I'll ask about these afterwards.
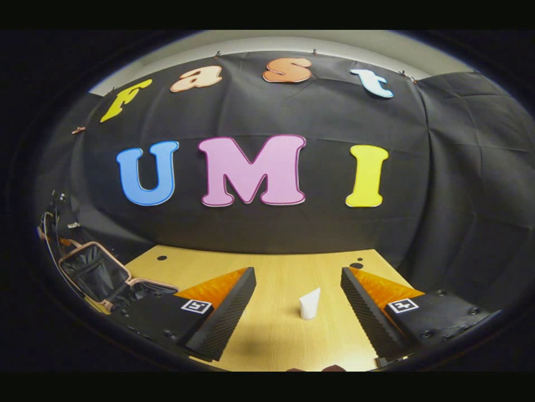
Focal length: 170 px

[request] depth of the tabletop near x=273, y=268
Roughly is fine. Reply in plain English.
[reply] The depth is 60 centimeters.
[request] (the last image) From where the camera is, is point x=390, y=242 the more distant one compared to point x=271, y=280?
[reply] Yes
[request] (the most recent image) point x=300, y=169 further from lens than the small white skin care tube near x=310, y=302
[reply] Yes
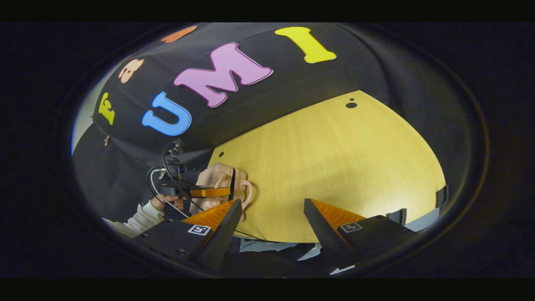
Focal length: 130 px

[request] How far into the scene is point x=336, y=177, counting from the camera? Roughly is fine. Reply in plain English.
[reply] 33 centimeters.
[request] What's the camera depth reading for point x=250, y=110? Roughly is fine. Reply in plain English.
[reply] That's 61 centimeters.
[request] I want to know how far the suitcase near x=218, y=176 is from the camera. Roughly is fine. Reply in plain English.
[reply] That's 45 centimeters.
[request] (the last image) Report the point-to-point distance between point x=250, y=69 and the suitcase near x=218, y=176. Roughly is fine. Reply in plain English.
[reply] It's about 52 centimeters.
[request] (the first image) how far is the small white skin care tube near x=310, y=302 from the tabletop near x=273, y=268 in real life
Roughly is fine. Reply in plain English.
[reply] It comes to 32 centimeters.
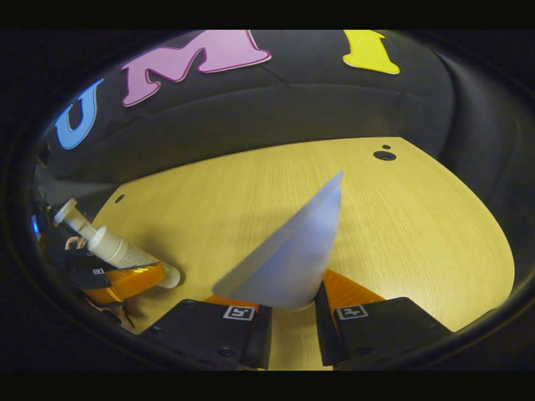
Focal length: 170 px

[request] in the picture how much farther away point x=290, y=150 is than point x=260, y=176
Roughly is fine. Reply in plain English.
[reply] Around 7 centimeters deeper.
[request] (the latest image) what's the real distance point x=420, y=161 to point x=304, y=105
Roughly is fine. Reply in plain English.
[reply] Somewhere around 33 centimeters.
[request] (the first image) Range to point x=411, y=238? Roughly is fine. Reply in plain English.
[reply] The camera is 61 centimeters from point x=411, y=238.
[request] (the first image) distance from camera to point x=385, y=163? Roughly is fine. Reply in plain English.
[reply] The depth is 54 centimeters.
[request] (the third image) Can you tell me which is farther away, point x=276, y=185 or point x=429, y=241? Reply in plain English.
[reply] The more distant is point x=276, y=185.
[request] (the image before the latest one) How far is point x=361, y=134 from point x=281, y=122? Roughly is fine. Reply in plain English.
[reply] 43 centimeters
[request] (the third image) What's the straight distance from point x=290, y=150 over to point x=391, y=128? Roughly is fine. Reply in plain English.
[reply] 35 centimeters
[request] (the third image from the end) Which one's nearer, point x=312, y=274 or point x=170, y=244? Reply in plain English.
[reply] Point x=312, y=274 is closer to the camera.
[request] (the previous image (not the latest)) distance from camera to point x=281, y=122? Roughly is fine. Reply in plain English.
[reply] Maybe 65 centimeters.
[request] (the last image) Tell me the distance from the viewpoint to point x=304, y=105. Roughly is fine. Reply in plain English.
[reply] Its depth is about 35 centimeters.
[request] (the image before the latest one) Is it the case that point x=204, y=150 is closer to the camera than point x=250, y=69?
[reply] No
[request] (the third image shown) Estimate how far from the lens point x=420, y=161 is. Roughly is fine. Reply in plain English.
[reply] The camera is 26 centimeters from point x=420, y=161.
